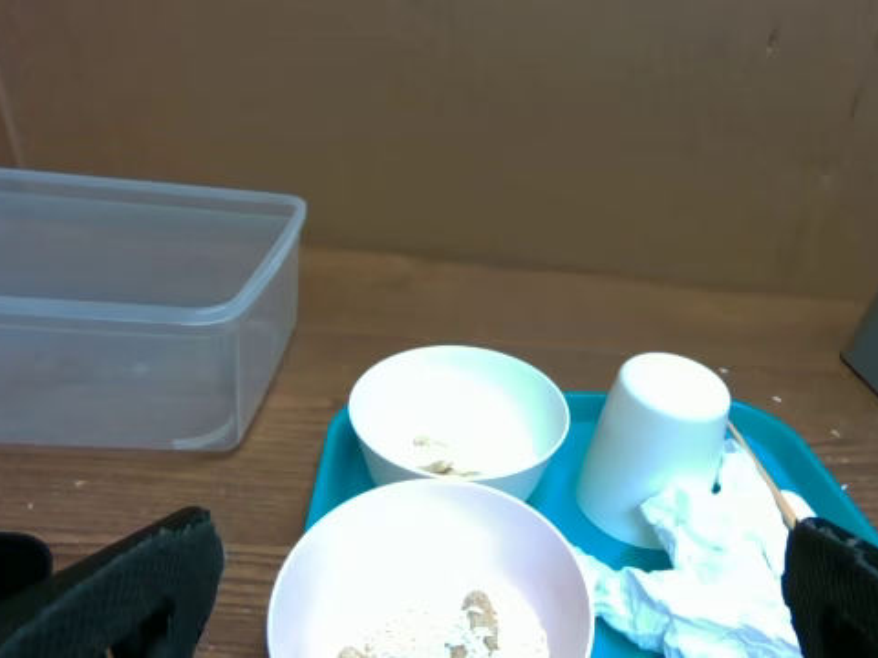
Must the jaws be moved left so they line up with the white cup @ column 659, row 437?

no

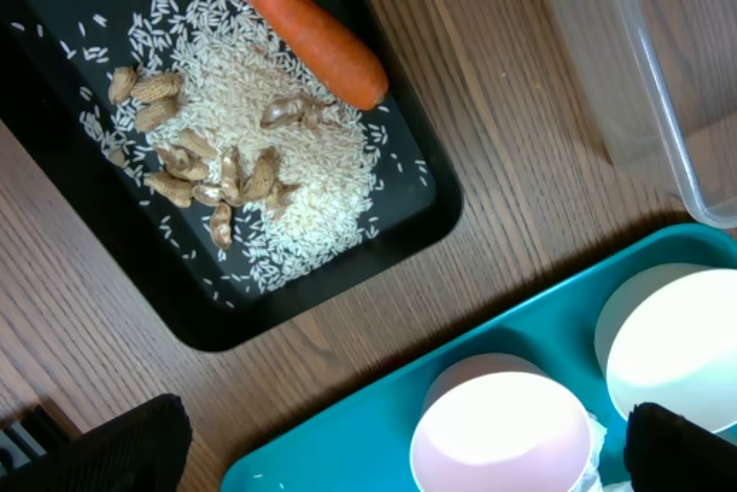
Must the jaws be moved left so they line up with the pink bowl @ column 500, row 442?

no

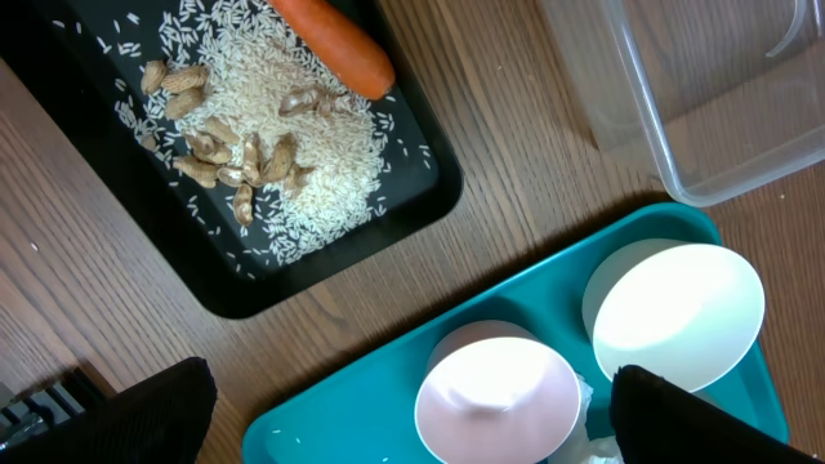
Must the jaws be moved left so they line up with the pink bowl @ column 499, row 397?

no

